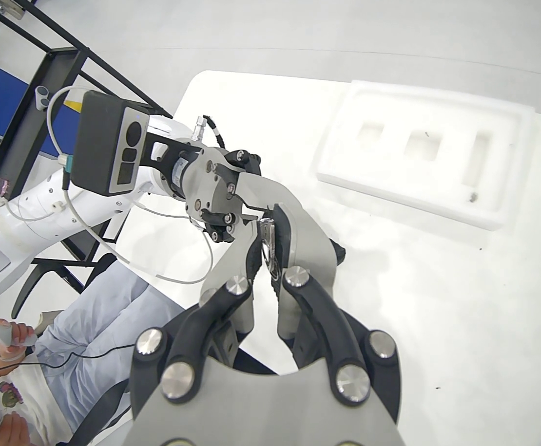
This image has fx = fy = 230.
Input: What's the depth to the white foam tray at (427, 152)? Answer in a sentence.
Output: The white foam tray at (427, 152) has a depth from the camera of 0.380 m.
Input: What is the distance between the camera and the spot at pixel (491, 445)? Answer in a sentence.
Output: The spot at pixel (491, 445) sits 0.290 m from the camera.
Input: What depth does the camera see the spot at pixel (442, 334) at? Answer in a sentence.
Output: The camera's distance to the spot at pixel (442, 334) comes out to 0.348 m.
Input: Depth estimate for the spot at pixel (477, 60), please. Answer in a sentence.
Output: As far as I can tell, the spot at pixel (477, 60) is 0.907 m from the camera.
